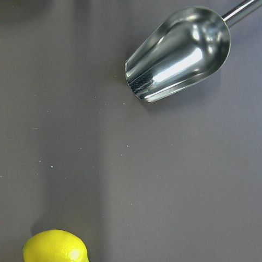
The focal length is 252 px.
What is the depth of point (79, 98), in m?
0.379
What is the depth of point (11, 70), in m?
0.383
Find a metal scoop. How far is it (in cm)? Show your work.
Location: (181, 51)
Edge pixels: (170, 16), (220, 66)
Apparent size = sqrt((220 - 170)^2 + (66 - 16)^2) = 71 px
True size: about 9.5 cm
Depth = focal length * true size / apparent size = 252 * 9.5 / 71 = 33.7 cm
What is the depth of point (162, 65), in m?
0.348
